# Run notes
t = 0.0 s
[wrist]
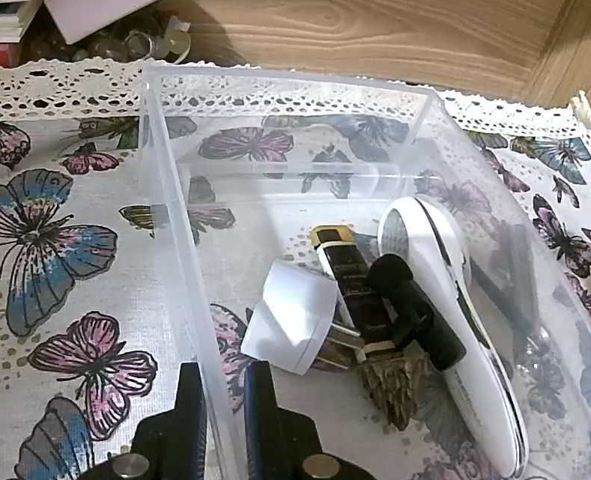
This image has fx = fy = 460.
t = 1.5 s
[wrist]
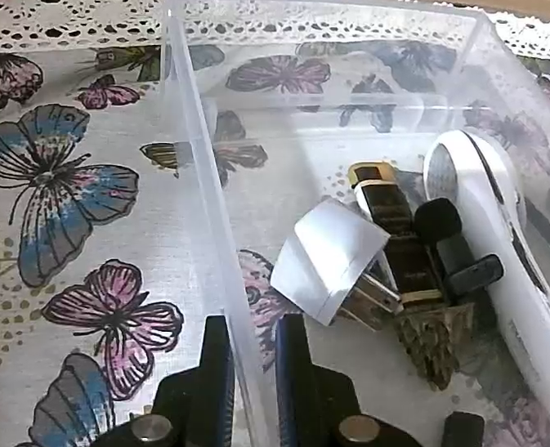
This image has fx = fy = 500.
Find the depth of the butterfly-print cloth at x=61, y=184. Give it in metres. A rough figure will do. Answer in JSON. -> {"estimate_m": 0.21}
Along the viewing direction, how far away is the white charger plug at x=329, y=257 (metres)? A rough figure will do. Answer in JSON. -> {"estimate_m": 0.17}
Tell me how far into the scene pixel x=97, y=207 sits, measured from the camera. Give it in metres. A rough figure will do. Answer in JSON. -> {"estimate_m": 0.21}
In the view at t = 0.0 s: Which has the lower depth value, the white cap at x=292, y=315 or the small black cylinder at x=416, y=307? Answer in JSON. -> {"estimate": "white cap"}
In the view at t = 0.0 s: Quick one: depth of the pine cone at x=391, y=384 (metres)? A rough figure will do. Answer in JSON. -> {"estimate_m": 0.18}
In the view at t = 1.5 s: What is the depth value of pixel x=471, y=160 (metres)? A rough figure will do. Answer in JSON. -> {"estimate_m": 0.21}
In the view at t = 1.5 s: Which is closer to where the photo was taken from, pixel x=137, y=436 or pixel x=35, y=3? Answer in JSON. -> {"estimate": "pixel x=137, y=436"}
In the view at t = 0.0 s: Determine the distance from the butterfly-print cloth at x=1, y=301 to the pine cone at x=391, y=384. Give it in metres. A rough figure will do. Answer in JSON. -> {"estimate_m": 0.18}
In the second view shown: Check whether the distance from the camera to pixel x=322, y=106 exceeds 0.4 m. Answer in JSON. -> {"estimate": false}
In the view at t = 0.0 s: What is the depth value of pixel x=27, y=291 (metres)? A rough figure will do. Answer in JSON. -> {"estimate_m": 0.18}
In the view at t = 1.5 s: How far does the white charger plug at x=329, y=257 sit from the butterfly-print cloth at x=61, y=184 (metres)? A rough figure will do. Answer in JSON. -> {"estimate_m": 0.13}
